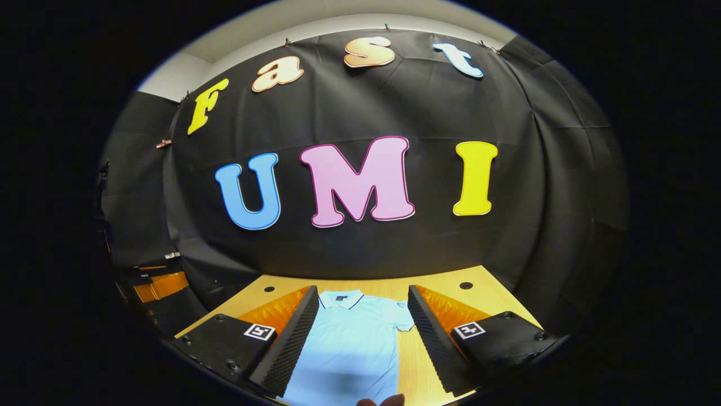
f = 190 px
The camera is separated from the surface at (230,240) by 64.6cm.
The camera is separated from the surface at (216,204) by 59.2cm.
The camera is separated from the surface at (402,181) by 56.5cm.
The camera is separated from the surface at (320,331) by 41.0cm.
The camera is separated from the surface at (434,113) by 49.9cm.
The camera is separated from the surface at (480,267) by 60.6cm.
